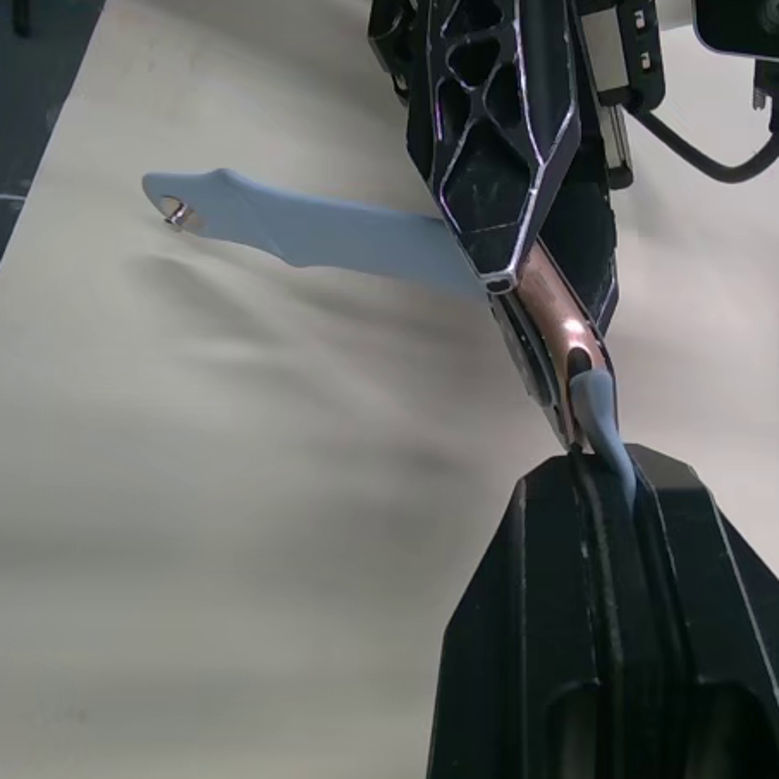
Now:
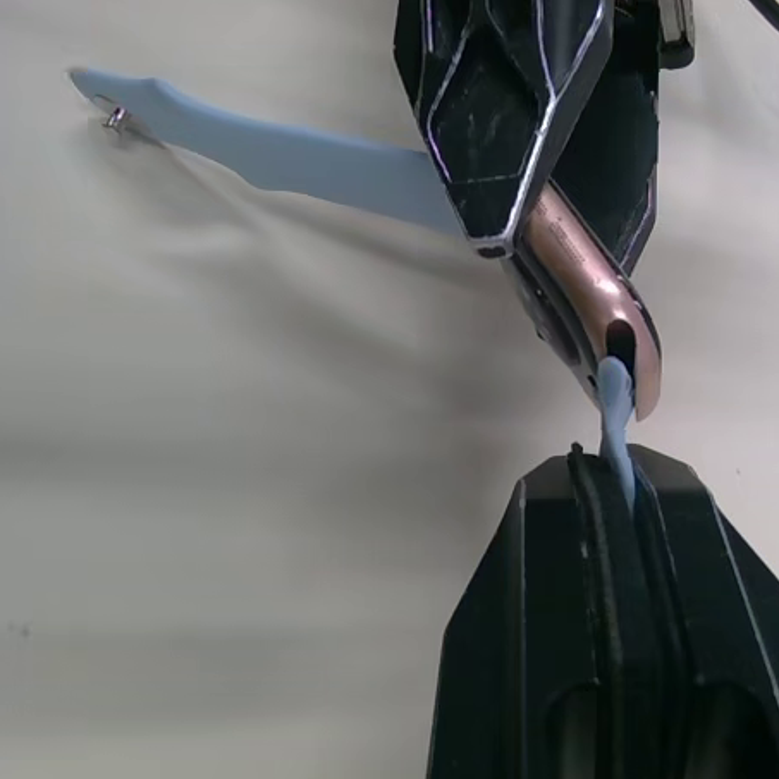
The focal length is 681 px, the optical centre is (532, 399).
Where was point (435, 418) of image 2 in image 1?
[426, 511]
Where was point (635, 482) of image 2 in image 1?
on the gripper
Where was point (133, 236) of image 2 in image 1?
[167, 363]
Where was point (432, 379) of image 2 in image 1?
[422, 477]
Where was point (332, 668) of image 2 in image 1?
[345, 734]
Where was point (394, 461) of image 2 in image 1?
[392, 550]
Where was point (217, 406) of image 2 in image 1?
[240, 507]
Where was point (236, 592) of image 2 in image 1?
[260, 670]
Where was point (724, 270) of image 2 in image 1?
[669, 371]
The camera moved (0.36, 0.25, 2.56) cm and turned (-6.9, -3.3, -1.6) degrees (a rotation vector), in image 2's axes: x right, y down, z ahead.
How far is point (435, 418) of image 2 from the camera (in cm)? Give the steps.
Same point in image 1: (426, 511)
Lens distortion: small
Corrected for the turn = (426, 511) rotated by (6.9, 3.3, 1.6) degrees = (465, 425)
Disparity in x = 465 - 435 = 30 px
Pixels from centre = 465 - 532 = -67 px
Depth = (focal length * move right - pixels from centre * move ahead) / disparity = (681 * 0.36 - (-67) * 2.56) / 30 = (245.16 - (-171.52)) / 30 = 416.68 / 30 = 13.9 cm
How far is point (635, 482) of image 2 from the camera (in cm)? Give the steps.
Same point in image 1: it moves with the camera, so can't triangulate
Depth by eye ≈ 7.7 cm
